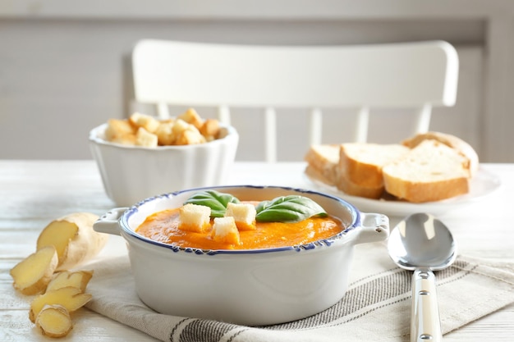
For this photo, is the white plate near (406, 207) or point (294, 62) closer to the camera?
white plate near (406, 207)
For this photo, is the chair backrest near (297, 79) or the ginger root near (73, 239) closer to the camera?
ginger root
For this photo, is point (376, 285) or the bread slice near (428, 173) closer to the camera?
point (376, 285)
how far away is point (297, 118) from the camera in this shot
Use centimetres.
188.0
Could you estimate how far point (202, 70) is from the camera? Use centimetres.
142.3
